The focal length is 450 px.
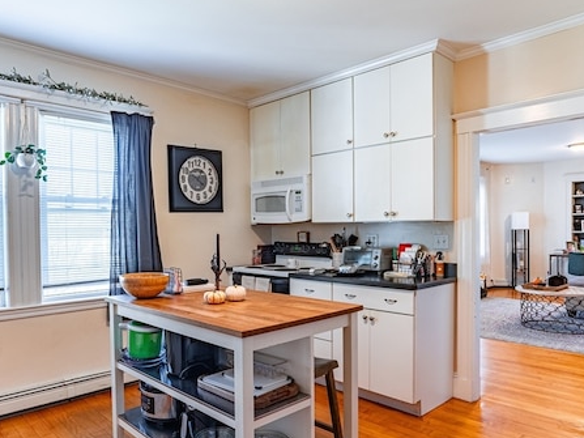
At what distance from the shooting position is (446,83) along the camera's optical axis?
3.46 m

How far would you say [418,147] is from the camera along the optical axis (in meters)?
3.36

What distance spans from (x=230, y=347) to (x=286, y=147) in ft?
9.08

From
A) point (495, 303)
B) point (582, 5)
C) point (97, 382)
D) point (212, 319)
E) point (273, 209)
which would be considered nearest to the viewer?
point (212, 319)

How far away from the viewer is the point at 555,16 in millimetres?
2974

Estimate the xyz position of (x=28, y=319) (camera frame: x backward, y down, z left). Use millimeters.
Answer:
(-3114, 722, 1896)

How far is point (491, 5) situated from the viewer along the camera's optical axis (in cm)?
280

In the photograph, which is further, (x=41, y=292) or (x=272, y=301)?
(x=41, y=292)

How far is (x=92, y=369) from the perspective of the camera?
11.3 ft

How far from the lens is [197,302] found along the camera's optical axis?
2.34 m

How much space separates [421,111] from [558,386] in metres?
2.46

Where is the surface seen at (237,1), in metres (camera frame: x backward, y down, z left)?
(-2.64, -1.23, 0.32)

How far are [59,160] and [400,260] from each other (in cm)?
276

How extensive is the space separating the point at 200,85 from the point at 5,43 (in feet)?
5.12

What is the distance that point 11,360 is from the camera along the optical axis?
3018 mm

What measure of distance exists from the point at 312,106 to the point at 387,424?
8.61ft

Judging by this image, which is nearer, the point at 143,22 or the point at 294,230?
the point at 143,22

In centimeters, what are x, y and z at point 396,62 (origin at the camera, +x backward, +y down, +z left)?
(-348, -116, -77)

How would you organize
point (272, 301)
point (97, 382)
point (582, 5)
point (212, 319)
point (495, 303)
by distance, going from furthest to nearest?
point (495, 303) > point (97, 382) > point (582, 5) > point (272, 301) > point (212, 319)

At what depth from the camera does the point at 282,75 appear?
3.93 metres

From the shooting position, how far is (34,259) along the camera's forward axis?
3182mm

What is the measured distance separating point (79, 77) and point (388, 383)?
3.25m

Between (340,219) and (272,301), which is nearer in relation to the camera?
(272,301)
